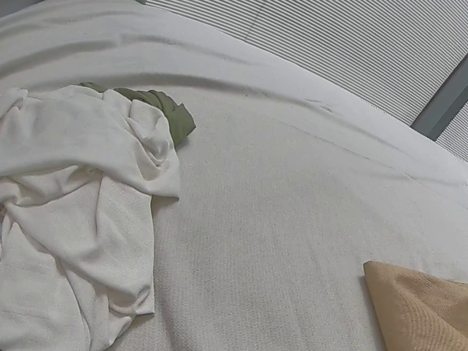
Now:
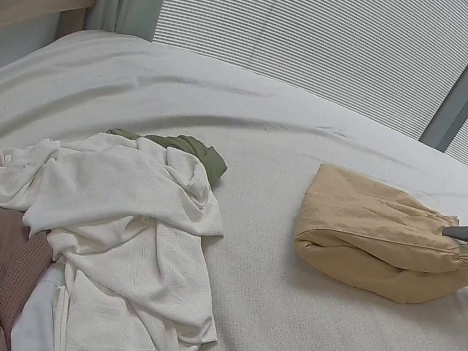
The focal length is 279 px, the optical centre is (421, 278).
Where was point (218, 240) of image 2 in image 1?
[172, 202]
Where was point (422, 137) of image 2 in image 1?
[414, 123]
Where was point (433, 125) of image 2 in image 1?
[426, 112]
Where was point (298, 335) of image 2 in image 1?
[249, 313]
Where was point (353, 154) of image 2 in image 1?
[338, 130]
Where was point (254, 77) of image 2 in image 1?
[244, 47]
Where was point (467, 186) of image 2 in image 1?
[456, 176]
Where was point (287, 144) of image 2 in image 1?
[267, 112]
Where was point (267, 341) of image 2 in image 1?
[211, 317]
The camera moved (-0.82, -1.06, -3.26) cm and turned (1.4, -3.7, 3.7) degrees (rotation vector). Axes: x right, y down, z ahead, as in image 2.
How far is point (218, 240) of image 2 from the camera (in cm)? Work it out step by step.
Match in image 1: (172, 202)
Lens distortion: too large to triangulate
Depth: about 23.7 cm
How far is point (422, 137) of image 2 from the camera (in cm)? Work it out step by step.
Match in image 1: (414, 123)
Lens distortion: too large to triangulate
Depth: about 141.0 cm
